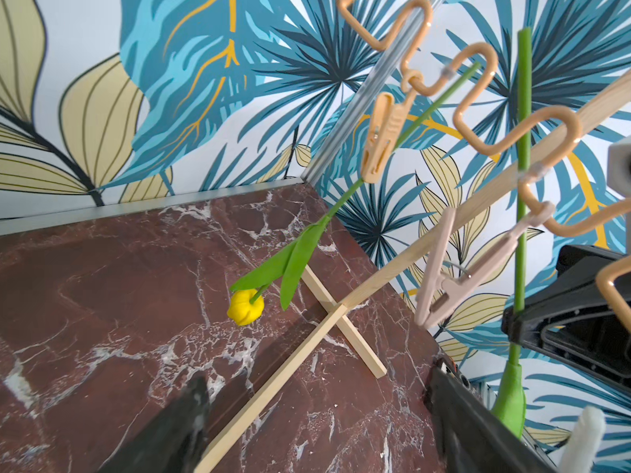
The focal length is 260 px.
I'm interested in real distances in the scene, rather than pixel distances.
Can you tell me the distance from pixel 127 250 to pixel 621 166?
0.495m

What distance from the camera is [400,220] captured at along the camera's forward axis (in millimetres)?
722

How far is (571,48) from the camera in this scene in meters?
0.468

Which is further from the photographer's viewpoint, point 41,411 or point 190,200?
point 190,200

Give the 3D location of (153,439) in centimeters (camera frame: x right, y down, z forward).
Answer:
(-4.0, 4.7, 6.7)

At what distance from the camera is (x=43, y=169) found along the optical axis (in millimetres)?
321

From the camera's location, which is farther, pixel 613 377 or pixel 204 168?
pixel 204 168

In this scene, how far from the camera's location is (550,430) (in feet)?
2.133

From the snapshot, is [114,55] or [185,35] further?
[185,35]

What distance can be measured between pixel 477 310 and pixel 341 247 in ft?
1.240

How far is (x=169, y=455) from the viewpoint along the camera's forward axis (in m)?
0.070

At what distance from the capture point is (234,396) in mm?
345

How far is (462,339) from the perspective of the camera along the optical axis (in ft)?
2.327

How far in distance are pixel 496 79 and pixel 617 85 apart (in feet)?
1.121

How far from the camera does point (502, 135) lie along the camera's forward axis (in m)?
0.553

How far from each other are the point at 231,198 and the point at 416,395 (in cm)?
53.6

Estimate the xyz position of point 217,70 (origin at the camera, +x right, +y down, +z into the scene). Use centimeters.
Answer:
(-13.9, -22.1, 38.0)

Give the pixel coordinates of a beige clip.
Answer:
[380, 139]

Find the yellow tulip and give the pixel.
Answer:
(245, 307)
